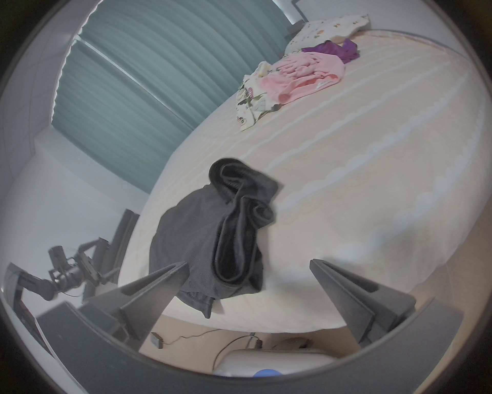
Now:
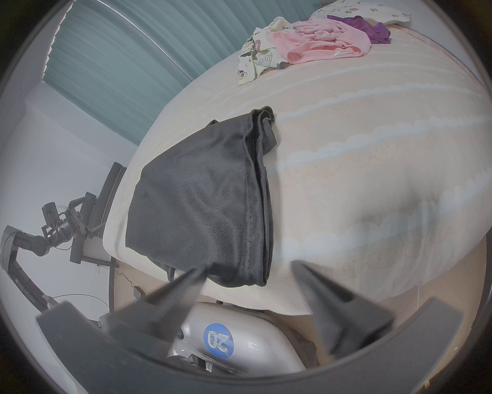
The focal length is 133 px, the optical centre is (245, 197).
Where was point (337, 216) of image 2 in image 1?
[355, 227]
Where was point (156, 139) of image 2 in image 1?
[169, 187]
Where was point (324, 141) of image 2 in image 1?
[329, 169]
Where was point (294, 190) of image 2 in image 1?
[314, 214]
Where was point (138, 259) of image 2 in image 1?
hidden
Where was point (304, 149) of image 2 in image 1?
[314, 179]
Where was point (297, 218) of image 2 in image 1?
[323, 237]
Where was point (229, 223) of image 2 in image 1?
moved
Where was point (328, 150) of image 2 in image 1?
[334, 175]
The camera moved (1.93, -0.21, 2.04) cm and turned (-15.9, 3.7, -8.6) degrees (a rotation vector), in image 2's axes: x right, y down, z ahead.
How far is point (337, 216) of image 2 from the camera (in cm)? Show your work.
In image 1: (355, 227)
Lens distortion: too large to triangulate
Depth ≈ 8.4 cm
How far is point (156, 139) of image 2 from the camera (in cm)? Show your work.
In image 1: (169, 187)
Lens distortion: too large to triangulate
Depth ≈ 49.3 cm
